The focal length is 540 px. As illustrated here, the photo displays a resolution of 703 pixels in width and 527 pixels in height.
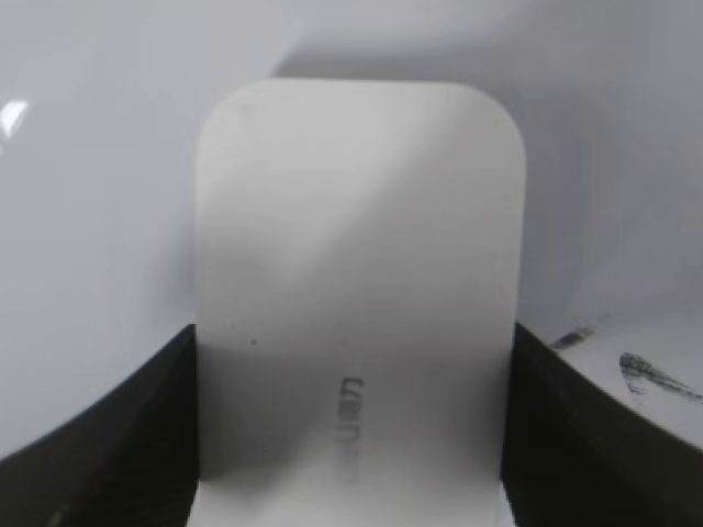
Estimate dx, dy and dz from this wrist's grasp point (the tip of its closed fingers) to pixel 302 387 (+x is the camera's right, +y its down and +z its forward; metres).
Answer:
(-0.008, 0.001, -0.020)

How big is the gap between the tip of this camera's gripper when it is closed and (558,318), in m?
0.06

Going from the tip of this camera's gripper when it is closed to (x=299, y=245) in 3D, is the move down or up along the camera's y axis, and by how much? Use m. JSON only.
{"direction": "up", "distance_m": 0.025}

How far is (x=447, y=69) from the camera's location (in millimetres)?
128

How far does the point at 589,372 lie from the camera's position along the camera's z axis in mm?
137

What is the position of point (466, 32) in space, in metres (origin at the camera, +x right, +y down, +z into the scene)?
(0.026, -0.049, 0.126)

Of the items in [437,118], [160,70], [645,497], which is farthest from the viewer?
[160,70]

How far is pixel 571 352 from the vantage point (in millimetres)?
137

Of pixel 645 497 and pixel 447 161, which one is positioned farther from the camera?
pixel 447 161

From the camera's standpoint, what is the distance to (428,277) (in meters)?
0.10

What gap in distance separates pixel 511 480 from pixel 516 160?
61 millimetres

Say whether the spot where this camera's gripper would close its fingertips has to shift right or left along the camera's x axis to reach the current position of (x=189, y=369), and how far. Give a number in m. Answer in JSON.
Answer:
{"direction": "left", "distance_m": 0.029}

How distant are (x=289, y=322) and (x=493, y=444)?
1.78 inches

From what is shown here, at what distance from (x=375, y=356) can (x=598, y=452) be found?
1.60 inches

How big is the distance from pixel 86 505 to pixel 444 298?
6.3cm

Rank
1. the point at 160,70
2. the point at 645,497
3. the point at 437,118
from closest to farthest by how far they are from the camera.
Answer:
the point at 645,497 < the point at 437,118 < the point at 160,70

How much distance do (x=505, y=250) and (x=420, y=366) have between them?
0.03 m

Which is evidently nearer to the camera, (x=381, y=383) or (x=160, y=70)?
(x=381, y=383)

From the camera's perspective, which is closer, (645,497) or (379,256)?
(645,497)

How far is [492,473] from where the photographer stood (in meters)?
0.10

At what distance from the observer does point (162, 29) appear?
0.14 m

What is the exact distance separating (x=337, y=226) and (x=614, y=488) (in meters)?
0.06

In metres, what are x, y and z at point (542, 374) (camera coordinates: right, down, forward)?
(0.032, 0.023, 0.093)

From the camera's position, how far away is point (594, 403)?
8.5 centimetres

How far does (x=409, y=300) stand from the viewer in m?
0.10

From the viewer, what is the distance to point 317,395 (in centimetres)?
10.1

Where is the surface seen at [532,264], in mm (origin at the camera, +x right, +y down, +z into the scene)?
(44, 5, 133)
